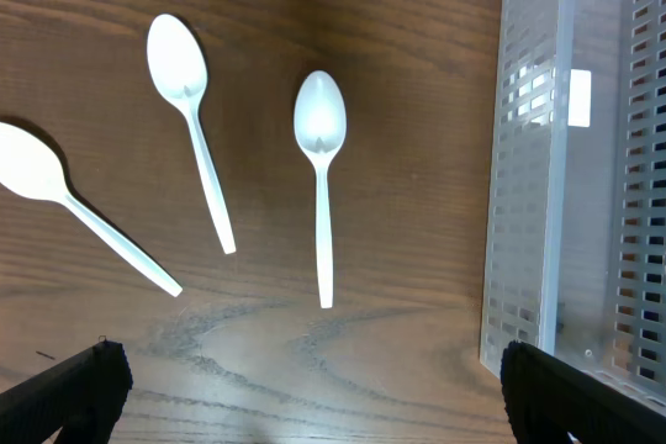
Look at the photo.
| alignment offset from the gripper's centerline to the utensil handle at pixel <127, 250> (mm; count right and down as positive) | -128, 69 |
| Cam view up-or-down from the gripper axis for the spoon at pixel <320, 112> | up |
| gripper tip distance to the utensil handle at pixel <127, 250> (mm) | 225 |
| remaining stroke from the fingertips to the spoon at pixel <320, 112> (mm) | 217 |
